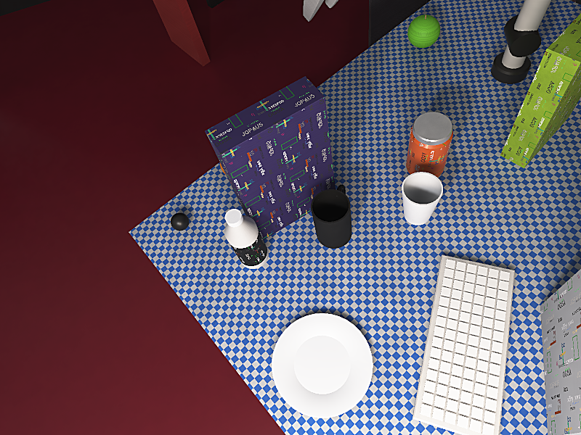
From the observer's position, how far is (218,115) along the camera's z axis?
2.089 meters

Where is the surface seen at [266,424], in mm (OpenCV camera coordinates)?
(-75, 662, 1393)

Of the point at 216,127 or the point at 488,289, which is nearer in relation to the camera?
the point at 216,127

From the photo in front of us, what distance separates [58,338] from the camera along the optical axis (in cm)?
164.8

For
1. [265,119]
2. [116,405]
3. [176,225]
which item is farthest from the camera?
[116,405]

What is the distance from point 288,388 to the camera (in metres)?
0.762

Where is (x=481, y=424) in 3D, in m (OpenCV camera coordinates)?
(0.303, 0.328, 0.690)

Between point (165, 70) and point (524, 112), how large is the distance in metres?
1.942

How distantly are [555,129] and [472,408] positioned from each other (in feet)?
1.959

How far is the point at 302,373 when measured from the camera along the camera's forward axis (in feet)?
2.552

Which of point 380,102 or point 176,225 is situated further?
point 380,102

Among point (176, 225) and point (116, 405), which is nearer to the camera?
point (176, 225)

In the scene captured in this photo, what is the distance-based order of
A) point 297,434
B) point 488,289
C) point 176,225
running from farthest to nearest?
1. point 176,225
2. point 488,289
3. point 297,434

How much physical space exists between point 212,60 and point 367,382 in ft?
6.482

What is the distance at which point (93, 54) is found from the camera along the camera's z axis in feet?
8.103

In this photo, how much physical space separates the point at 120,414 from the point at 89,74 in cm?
179.2

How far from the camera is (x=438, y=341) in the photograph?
0.758 m

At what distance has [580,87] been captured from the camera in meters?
0.827

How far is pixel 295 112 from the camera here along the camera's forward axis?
68.5cm

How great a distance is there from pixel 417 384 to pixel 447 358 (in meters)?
0.068

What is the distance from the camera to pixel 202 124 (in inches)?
81.75

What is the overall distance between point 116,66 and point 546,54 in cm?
223.7

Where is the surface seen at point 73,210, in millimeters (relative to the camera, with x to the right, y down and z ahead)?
(-963, -31, 1938)
